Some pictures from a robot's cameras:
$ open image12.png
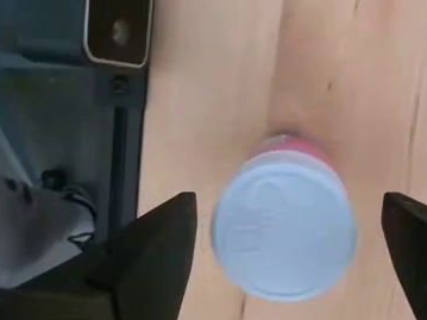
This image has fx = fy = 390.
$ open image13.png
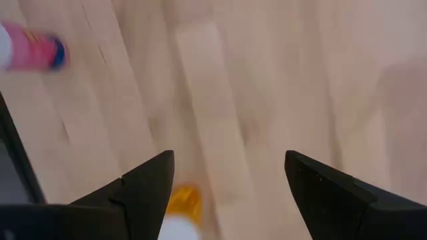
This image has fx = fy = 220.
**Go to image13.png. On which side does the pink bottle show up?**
left

